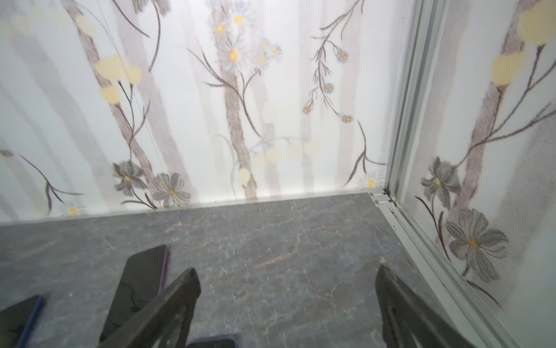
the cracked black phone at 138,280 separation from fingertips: 37.6 cm
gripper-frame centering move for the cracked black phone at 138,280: left: 25.1 cm and down: 22.9 cm
